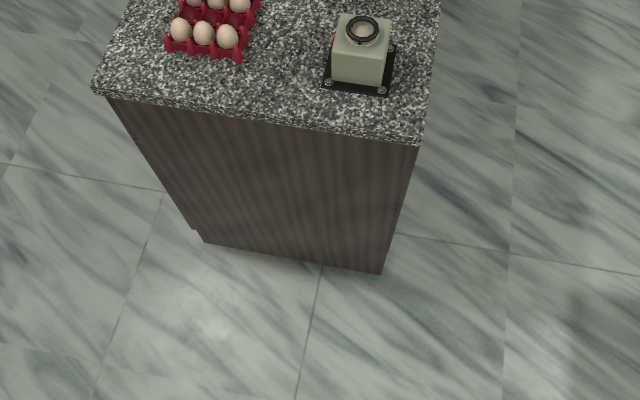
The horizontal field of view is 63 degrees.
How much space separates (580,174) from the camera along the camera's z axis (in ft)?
6.12

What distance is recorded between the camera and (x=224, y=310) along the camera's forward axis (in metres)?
1.68

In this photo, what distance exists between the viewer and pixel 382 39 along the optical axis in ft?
3.04

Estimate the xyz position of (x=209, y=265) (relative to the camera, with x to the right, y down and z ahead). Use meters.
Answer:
(-0.373, 0.221, 1.749)

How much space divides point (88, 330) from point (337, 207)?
3.141 ft

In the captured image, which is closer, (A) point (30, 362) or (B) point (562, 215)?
(A) point (30, 362)

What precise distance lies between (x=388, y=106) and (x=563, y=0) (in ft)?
5.54

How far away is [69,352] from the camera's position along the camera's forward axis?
163.6 centimetres

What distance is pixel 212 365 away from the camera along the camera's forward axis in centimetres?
161.1

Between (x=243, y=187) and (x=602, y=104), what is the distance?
149.1cm

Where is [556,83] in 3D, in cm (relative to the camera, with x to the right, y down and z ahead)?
(92.9, -45.8, 203.7)

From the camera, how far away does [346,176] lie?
1.14m

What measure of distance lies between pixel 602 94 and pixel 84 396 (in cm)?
211.8

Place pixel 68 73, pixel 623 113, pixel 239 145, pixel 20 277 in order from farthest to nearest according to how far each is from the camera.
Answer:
pixel 68 73, pixel 623 113, pixel 20 277, pixel 239 145

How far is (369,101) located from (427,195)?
92.6cm

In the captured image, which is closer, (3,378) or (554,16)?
(3,378)

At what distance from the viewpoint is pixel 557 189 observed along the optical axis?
184.3 centimetres

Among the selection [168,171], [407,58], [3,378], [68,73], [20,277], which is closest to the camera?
[407,58]

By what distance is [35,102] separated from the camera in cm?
204.8

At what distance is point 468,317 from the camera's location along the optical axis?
1.66 m

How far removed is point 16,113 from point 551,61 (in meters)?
2.13

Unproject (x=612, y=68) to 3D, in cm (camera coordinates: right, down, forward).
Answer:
(116.3, -52.3, 206.3)

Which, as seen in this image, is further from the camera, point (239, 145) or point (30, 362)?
point (30, 362)
